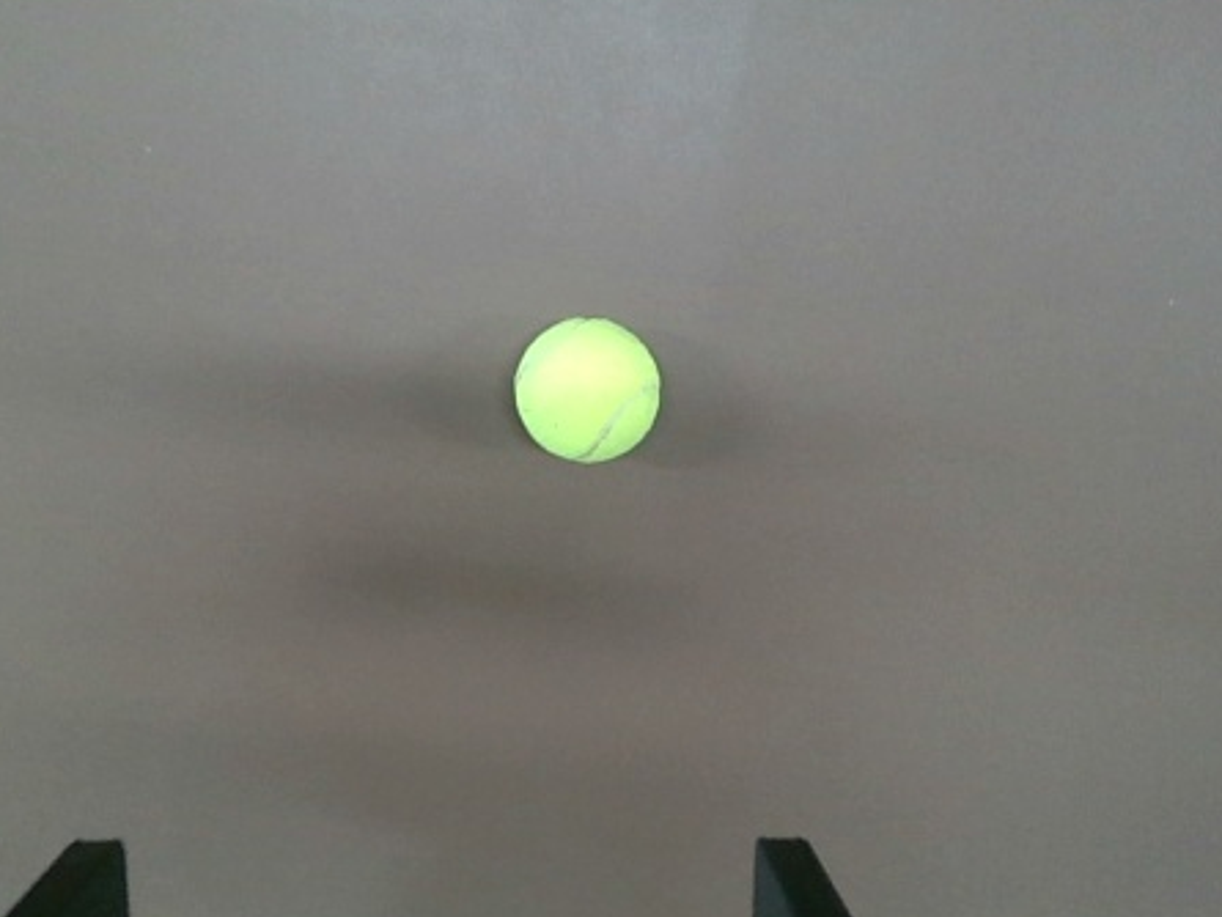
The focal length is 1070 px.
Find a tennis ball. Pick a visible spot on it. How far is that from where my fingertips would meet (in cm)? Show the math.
Where the fingertips would meet: at (444, 856), depth ≈ 16.4 cm
Tennis ball: at (586, 380), depth ≈ 46.7 cm
Ahead = object depth - fingertip depth = 46.7 - 16.4 = 30.3 cm
Right of the fingertips ≈ 4.3 cm
Down from the fingertips ≈ -9.5 cm
Straight-line distance = √(ahead² + right² + down²) = √(30.3² + 4.3² + (-9.5)²) = 32.0 cm
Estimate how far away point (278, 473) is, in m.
0.531
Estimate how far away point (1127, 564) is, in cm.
53.4
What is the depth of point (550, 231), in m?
0.499
